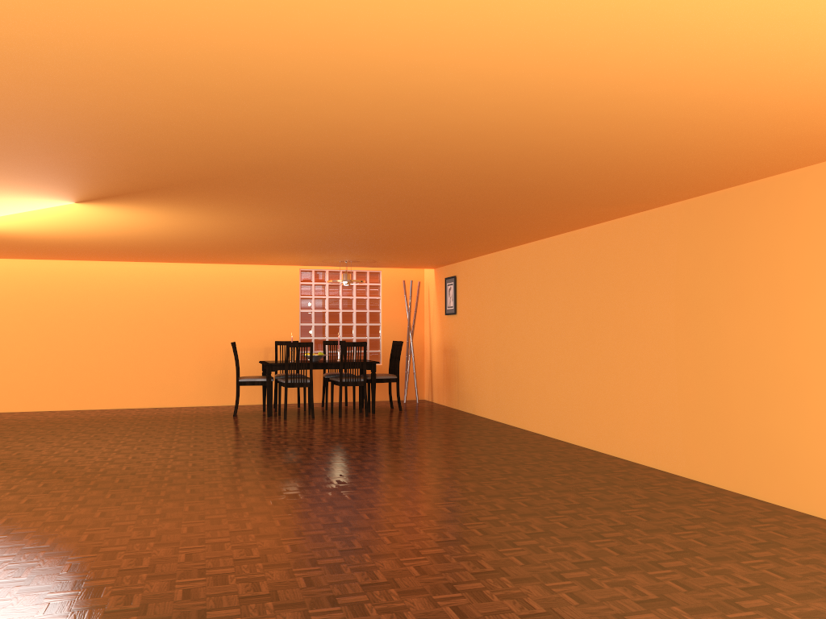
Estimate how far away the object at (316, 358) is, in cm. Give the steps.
Opposite edges: (301, 356), (331, 361)
Physical size ~ 34.3 cm
Size in pixels = sqrt((331 - 301)**2 + (361 - 356)**2) = 30 px
Focal length ~ 720 px
Depth = focal length * physical size / size in pixels = 720 * 34.3 / 30 = 823.2 cm
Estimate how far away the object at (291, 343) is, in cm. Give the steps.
Opposite edges: (292, 331), (291, 361)
Physical size ~ 33.4 cm
Size in pixels = sqrt((292 - 291)**2 + (361 - 331)**2) = 30 px
Depth = focal length * physical size / size in pixels = 720 * 33.4 / 30 = 801.6 cm
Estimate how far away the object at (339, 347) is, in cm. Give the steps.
Opposite edges: (338, 332), (339, 361)
Physical size ~ 32.8 cm
Size in pixels = sqrt((339 - 338)**2 + (361 - 332)**2) = 29 px
Depth = focal length * physical size / size in pixels = 720 * 32.8 / 29 = 814.3 cm
